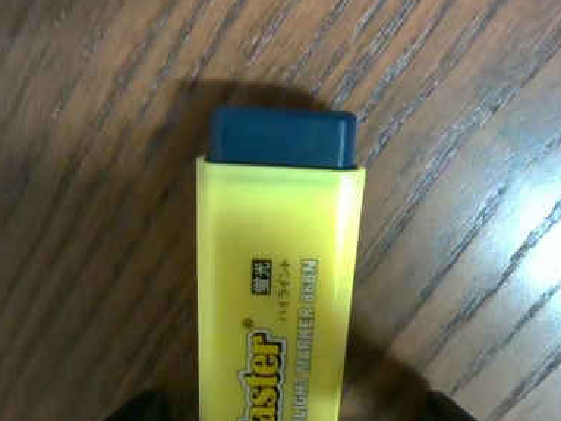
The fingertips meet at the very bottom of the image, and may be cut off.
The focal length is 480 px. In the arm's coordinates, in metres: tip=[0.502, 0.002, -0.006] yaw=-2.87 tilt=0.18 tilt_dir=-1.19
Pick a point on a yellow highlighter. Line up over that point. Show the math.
Yellow highlighter: pixel (280, 178)
Spot straight below the gripper: (285, 415)
Gap right in the picture ≈ -0.001 m
Gap up in the picture ≈ 0.049 m
Picture right, in the arm's axes = (cos(yaw), sin(yaw)) = (cos(-2.87), sin(-2.87)) = (-0.963, -0.268)
Picture up, in the arm's axes = (-sin(yaw), cos(yaw)) = (0.268, -0.963)
Move = gap right × picture right + gap up × picture up = -0.001 × (-0.963, -0.268) + 0.049 × (0.268, -0.963) = (0.014, -0.047) m
Goal = tip + move = (0.502, 0.002) + (0.014, -0.047) = (0.516, -0.045) m
Length of the move = √(0.014² + (-0.047)²) = 0.049 m
Lined up before moving (within 0.02 m)? 0.049 ≥ 0.02, so no
